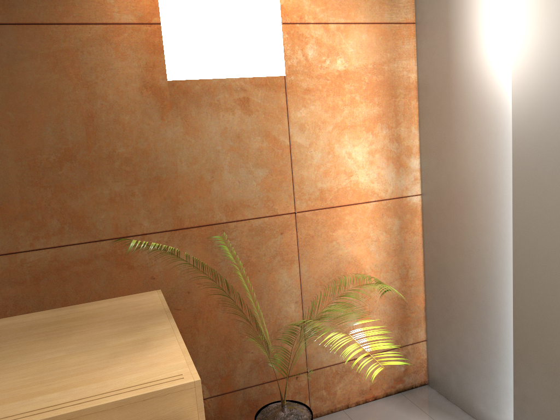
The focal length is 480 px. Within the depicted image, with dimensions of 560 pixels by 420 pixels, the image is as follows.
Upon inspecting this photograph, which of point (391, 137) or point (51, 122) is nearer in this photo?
point (51, 122)

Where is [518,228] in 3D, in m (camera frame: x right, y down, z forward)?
(1.01, 0.08, 2.06)

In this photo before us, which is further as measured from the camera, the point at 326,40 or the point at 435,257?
the point at 435,257

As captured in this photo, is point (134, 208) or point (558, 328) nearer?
point (558, 328)

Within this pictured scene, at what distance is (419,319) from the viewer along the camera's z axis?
2979mm

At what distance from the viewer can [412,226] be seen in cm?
288

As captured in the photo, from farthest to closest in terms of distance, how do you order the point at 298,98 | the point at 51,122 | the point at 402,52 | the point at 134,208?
1. the point at 402,52
2. the point at 298,98
3. the point at 134,208
4. the point at 51,122

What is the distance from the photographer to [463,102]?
8.01 feet

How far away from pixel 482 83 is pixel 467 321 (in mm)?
1250

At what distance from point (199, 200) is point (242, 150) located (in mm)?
335

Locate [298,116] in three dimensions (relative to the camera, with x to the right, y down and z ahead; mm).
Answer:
(99, -492, 2543)

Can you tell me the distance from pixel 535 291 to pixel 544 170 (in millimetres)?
510

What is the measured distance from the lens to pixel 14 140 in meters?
2.10

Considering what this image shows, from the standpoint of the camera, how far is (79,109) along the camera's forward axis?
217 centimetres

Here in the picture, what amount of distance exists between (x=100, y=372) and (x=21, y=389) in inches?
9.2

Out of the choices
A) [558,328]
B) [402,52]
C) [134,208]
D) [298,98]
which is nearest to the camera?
[558,328]

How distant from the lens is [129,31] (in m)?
2.21

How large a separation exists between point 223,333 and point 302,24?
5.42 feet

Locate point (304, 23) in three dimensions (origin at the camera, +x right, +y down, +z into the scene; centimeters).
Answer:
(13, -96, 249)

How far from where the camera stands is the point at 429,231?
2837mm

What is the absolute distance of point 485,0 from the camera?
7.30 ft

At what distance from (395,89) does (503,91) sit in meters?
0.66

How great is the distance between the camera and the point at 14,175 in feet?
6.93
